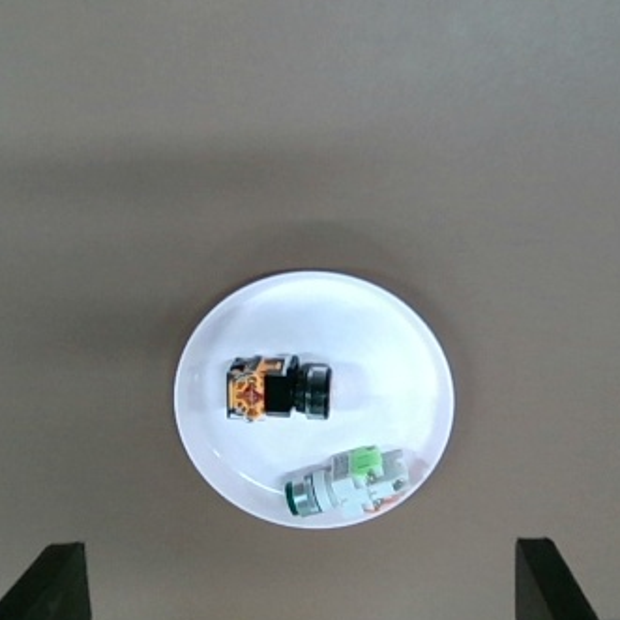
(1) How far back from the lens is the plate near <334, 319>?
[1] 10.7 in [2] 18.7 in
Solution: [2]
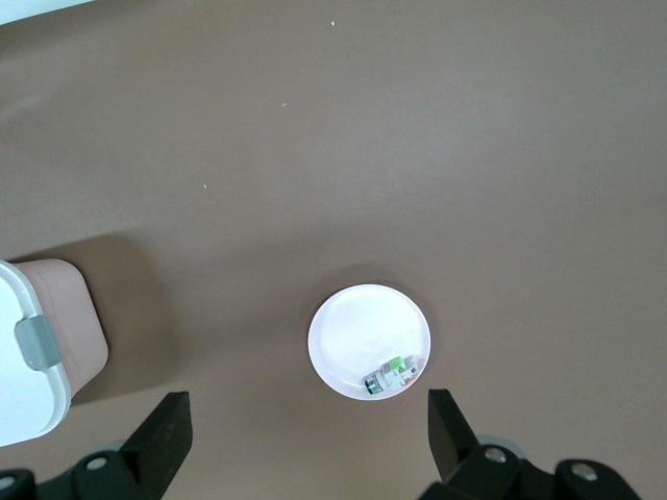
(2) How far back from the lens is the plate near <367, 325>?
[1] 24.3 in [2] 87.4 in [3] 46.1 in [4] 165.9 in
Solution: [1]
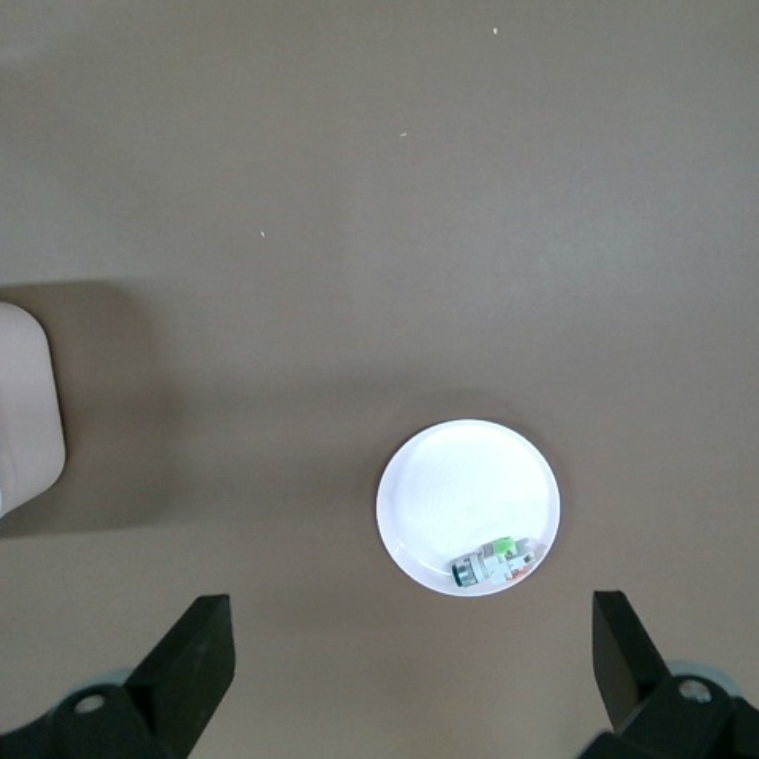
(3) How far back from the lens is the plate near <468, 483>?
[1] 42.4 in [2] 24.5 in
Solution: [2]
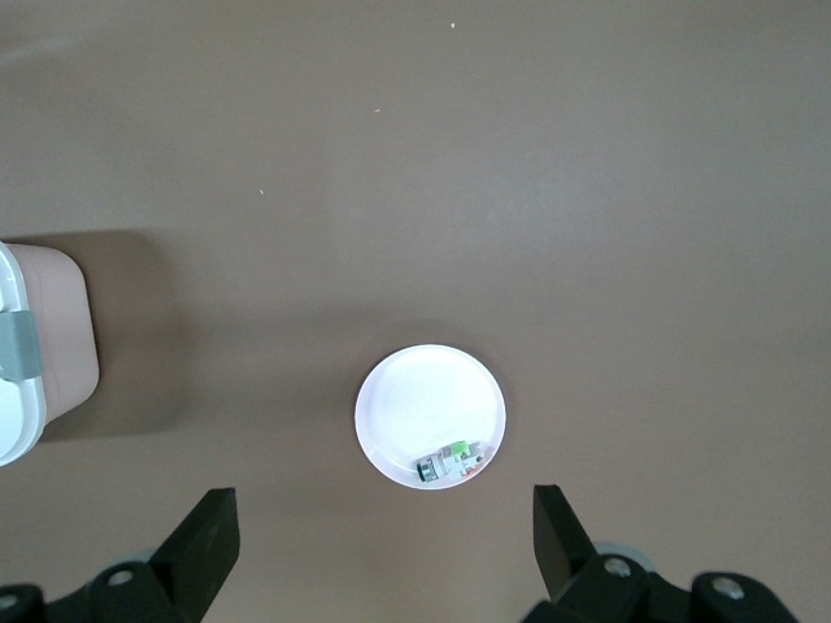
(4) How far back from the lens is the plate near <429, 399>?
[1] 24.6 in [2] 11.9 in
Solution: [1]
